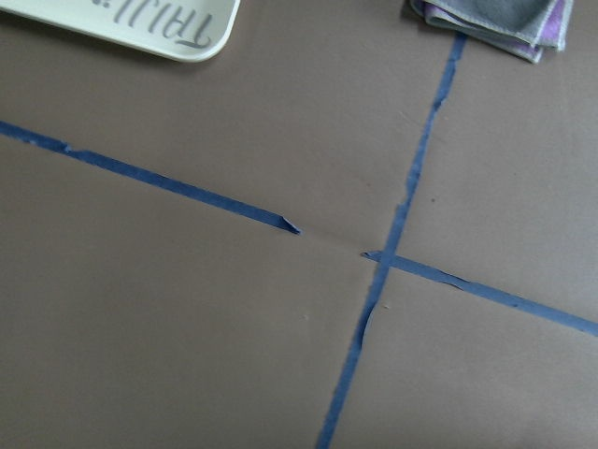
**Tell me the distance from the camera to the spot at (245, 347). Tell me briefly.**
I'd estimate 0.337 meters.

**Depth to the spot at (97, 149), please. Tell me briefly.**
Close to 0.342 meters.

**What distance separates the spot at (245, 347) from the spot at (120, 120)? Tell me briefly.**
It's about 0.206 meters.

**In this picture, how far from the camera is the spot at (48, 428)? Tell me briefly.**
Maybe 0.325 meters.

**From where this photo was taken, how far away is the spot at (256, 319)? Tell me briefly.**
The camera is 0.339 meters from the spot at (256, 319).

